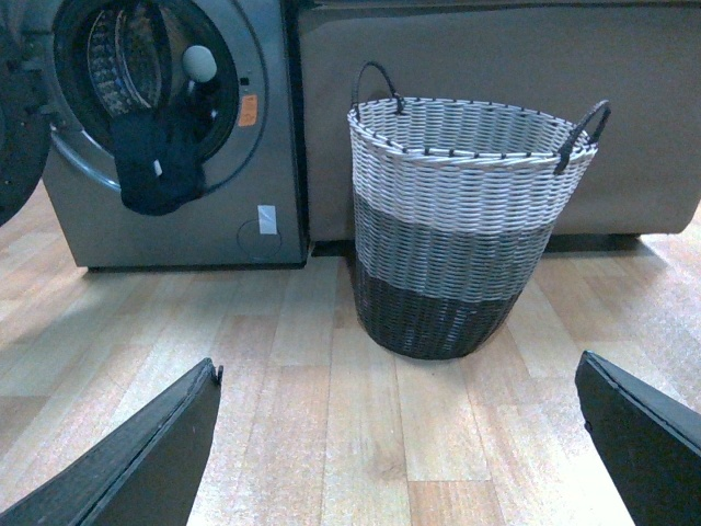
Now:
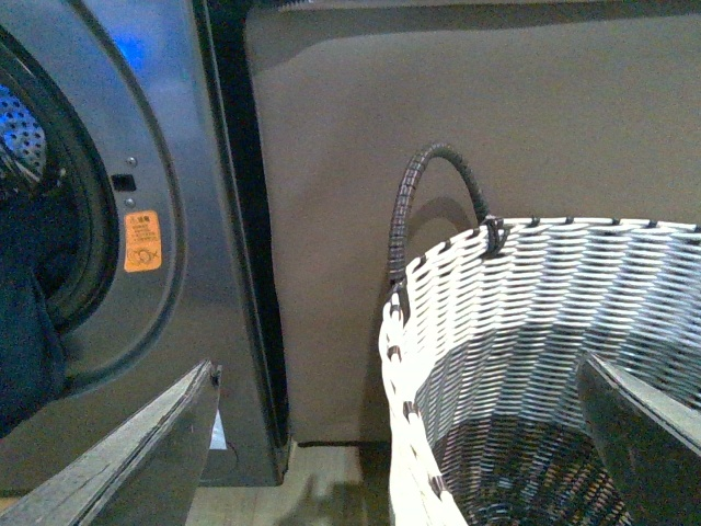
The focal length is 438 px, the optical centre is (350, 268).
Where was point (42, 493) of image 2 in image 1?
on the gripper
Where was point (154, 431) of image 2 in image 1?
on the gripper
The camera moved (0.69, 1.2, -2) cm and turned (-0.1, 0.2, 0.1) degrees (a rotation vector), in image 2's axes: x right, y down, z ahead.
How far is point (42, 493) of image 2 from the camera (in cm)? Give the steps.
In image 1: it moves with the camera, so can't triangulate
Depth ~ 6.2 cm
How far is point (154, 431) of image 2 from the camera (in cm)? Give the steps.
In image 1: it moves with the camera, so can't triangulate
Depth ~ 7.4 cm
